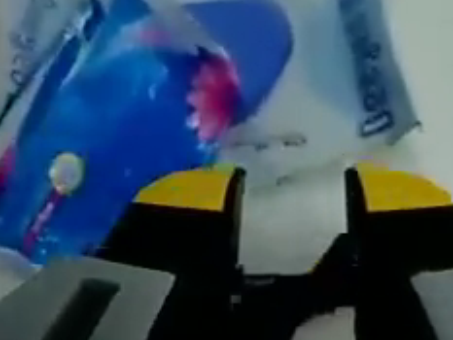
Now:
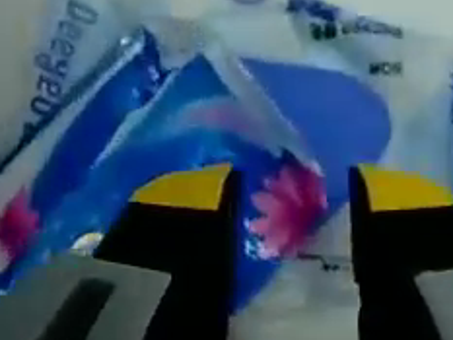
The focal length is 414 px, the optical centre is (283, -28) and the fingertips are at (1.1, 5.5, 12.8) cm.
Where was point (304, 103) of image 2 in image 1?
[220, 26]
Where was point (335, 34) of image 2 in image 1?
out of view
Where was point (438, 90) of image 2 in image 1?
out of view
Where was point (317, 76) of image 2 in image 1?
[228, 5]
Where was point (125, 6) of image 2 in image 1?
out of view
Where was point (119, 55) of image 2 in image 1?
[74, 24]
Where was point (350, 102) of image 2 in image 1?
[257, 17]
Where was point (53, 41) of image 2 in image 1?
[22, 23]
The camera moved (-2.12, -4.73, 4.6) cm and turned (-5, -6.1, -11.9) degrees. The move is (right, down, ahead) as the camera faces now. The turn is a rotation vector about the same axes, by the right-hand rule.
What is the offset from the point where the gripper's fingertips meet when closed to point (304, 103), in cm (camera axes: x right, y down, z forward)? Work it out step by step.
Same point in image 1: (220, 26)
Lens distortion: small
Corrected for the turn = (220, 26) rotated by (5, 6.1, 11.9) degrees = (259, -20)
Parallax in y = -20 - 103 = -123 px
Pixels from centre = -20 - (-28) = 8 px
Depth = (focal length * move down - pixels from centre * move ahead) / parallax = (414 * (-4.73) - 8 * 4.6) / (-123) = (-1958.22 - 36.8) / (-123) = -1995.02 / (-123) = 16.2 cm
Right of the camera ~ 0.9 cm
Down from the camera ~ 5.4 cm
Offset = (right, down, depth) - fingertips = (0.9, 5.4, 16.2) - (1.1, 5.5, 12.8) = (-0.2, -0.1, 3.4) cm
Between the fingers? no
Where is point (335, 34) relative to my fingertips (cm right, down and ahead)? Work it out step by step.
Same point in image 1: out of view, so can't triangulate
Estimated depth ~ 17.7 cm
Right of the camera = (x - centre x) * depth / focal length = (335 - 283) * 17.7 / 414 = 2.2 cm
Down from the camera = (y - centre y) * depth / focal length = (34 - (-28)) * 17.7 / 414 = 2.7 cm
Offset = (right, down, depth) - fingertips = (2.2, 2.7, 17.7) - (1.1, 5.5, 12.8) = (1.1, -2.8, 4.9) cm
Between the fingers? no
